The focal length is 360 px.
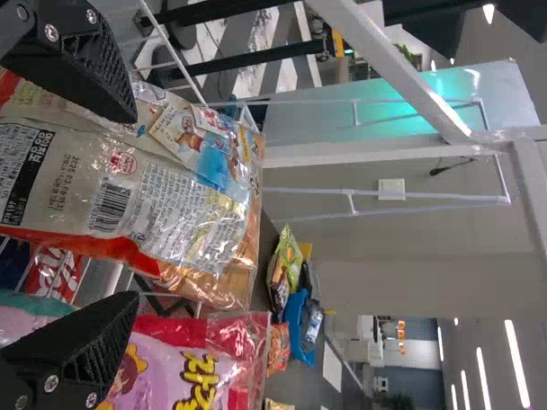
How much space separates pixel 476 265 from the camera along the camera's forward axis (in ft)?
4.725

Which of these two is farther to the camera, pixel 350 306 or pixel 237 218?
pixel 350 306

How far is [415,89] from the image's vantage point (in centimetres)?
25.2

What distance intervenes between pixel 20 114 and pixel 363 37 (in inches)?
8.30

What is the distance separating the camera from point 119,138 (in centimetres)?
22.5

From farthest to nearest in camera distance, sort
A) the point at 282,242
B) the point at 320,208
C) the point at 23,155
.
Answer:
the point at 320,208 > the point at 282,242 > the point at 23,155

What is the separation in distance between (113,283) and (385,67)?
0.292 metres

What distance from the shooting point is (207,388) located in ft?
0.691

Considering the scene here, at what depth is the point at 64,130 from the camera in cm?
20.8

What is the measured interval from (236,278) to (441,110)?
7.99 inches

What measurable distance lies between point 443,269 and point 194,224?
150.5cm

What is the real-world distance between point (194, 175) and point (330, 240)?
4.698 ft

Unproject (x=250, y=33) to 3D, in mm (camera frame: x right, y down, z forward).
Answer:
(-212, -1583, 3255)

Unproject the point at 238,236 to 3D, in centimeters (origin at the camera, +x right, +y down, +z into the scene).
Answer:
(-2.7, 2.4, 27.9)

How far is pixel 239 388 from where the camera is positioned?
22.6 cm

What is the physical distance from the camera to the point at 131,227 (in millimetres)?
226

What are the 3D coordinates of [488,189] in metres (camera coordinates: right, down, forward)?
(0.880, -0.065, 1.437)

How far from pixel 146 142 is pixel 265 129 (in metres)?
2.074

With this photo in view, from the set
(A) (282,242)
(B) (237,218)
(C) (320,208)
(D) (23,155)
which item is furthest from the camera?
(C) (320,208)

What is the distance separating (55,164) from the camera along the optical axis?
7.92 inches

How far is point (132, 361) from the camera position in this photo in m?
0.196

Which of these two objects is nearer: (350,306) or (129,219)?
(129,219)

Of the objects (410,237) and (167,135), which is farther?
(410,237)
